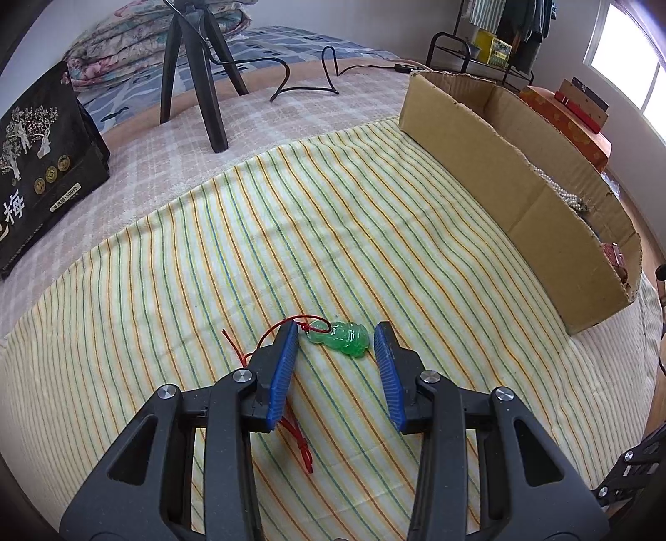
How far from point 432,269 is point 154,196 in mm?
208

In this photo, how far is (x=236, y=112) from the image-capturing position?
23.4 cm

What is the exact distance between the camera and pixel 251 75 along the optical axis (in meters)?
0.304

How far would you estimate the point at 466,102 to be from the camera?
23.0 centimetres

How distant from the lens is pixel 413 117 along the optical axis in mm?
197

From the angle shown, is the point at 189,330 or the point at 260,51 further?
the point at 260,51

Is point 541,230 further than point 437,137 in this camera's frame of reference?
No

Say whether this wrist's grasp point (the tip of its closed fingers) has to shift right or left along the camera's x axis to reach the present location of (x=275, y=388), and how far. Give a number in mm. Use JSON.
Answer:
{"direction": "left", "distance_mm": 19}

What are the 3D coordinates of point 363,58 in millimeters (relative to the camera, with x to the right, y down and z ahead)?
(59, -410, 393)

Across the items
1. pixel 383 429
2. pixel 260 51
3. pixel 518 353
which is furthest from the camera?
pixel 260 51

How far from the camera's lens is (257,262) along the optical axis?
137mm

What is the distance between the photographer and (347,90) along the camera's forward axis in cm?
27.9

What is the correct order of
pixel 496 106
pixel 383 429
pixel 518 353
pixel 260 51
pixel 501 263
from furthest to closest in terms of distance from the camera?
pixel 260 51 > pixel 496 106 > pixel 501 263 > pixel 518 353 > pixel 383 429

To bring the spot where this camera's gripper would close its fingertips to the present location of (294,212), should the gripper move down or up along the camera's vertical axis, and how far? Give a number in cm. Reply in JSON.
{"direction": "up", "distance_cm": 6.6}

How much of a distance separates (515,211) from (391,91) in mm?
253

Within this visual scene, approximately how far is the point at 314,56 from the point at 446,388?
61.6 centimetres

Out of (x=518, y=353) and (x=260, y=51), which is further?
(x=260, y=51)

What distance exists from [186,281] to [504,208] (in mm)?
214

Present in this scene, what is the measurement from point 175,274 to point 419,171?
0.618ft

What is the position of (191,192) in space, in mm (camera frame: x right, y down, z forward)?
(-102, -51, 159)

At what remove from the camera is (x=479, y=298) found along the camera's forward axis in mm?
135

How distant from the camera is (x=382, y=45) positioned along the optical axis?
51.61 inches

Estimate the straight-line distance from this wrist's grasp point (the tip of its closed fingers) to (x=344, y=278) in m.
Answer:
0.028

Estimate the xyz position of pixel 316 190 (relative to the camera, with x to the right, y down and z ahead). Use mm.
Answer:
(-12, -48, 167)

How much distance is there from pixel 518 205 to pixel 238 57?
2.203ft

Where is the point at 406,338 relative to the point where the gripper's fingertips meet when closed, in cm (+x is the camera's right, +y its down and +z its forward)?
(3.7, 0.3, -0.9)

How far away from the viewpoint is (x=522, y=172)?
125mm
